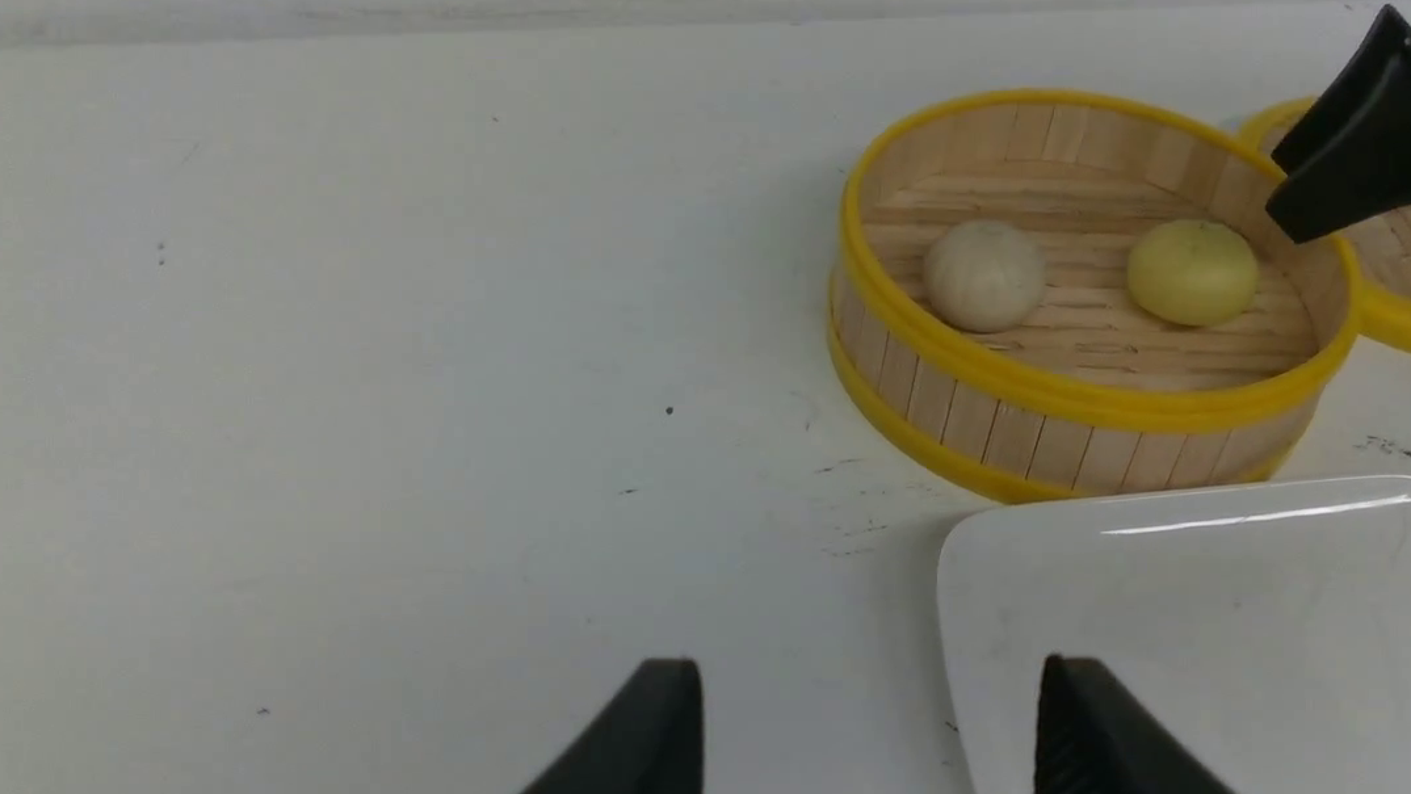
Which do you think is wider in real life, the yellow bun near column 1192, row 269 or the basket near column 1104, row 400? the basket
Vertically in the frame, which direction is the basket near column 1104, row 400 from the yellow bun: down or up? down
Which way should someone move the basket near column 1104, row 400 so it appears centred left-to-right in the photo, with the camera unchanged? left
